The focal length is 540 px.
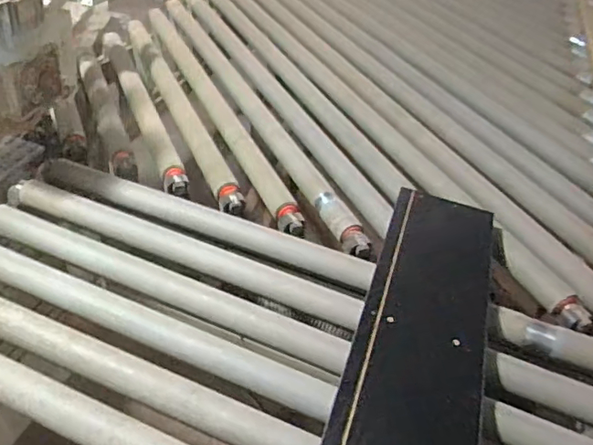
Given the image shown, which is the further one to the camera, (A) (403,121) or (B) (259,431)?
(A) (403,121)

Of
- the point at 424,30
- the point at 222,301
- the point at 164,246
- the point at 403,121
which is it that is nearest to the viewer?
the point at 222,301

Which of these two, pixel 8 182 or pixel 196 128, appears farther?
pixel 196 128

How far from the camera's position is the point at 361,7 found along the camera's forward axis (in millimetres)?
2156

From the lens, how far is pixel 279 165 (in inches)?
44.09

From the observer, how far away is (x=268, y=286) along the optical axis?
0.92 m

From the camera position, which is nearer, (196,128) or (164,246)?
(164,246)

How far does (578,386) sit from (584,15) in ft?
5.42

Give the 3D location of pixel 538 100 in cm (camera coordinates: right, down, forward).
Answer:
(70.2, -36.0, 162.3)

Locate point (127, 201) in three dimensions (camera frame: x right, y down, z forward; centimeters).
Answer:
(-34.0, -4.2, 104.8)

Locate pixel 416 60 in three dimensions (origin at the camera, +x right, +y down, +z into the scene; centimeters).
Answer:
(40.7, -56.1, 187.9)

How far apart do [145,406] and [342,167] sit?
68.8cm

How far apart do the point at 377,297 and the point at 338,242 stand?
0.21 meters

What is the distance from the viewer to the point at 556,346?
903 mm

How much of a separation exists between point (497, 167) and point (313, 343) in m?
0.77

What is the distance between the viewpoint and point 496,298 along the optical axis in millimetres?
958

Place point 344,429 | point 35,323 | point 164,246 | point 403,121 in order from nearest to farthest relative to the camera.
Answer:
1. point 344,429
2. point 35,323
3. point 164,246
4. point 403,121

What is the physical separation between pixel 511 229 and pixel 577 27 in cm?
130.4

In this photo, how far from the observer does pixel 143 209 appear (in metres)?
1.04

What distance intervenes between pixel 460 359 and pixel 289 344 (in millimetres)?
237

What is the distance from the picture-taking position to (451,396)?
27.84 inches

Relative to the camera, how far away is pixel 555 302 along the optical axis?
3.200ft

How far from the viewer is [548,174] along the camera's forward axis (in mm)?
1246
